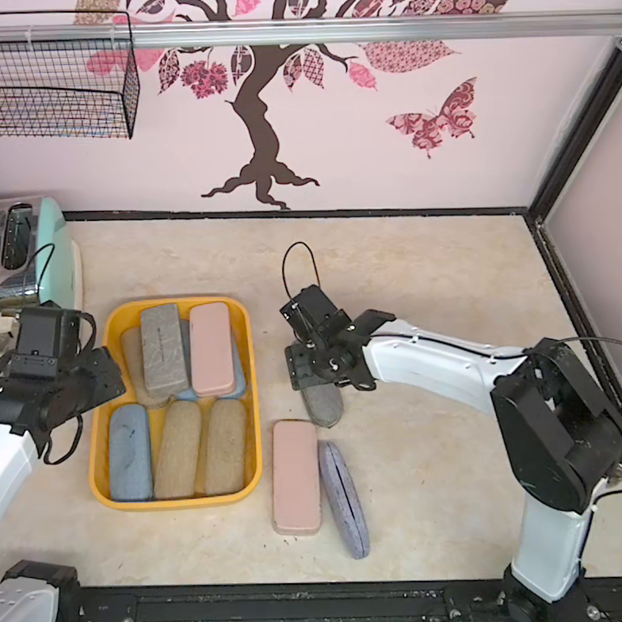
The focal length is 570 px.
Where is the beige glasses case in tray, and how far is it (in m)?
(223, 448), 0.868 m
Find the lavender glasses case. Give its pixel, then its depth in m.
(340, 486), 0.812 m
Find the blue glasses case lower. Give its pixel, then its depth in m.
(187, 394), 0.920 m
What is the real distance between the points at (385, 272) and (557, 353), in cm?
62.7
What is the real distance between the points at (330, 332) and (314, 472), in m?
0.250
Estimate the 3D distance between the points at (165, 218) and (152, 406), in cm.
47.0
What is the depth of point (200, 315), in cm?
99.1
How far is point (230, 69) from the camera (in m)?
1.034
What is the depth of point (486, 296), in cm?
110.6
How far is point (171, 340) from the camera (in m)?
0.949
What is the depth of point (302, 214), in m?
1.241
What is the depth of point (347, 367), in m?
0.683
